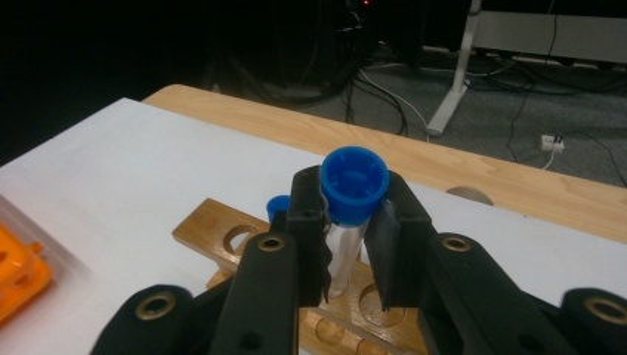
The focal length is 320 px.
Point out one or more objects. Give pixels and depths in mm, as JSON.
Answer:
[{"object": "blue cap", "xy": [355, 178], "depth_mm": 96}]

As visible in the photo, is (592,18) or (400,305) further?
(592,18)

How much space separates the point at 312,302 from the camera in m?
0.08

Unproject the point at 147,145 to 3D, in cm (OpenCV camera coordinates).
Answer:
(-22.5, -4.3, 43.4)

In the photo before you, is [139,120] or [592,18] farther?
[592,18]

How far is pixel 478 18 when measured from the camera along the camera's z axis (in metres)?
1.35

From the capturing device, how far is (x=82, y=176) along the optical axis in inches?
15.66

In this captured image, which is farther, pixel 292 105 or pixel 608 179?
pixel 292 105

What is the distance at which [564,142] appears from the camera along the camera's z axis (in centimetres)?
128.3

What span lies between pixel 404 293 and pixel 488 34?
1.63 meters

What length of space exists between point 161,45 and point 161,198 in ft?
3.88

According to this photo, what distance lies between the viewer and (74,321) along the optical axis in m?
0.26

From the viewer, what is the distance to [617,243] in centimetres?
26.3

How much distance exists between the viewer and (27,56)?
0.87m

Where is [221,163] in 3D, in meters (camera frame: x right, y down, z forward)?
(-0.112, -0.017, 0.391)

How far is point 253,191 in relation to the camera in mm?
349

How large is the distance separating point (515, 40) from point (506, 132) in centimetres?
38.7

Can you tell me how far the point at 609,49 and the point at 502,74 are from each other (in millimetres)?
508
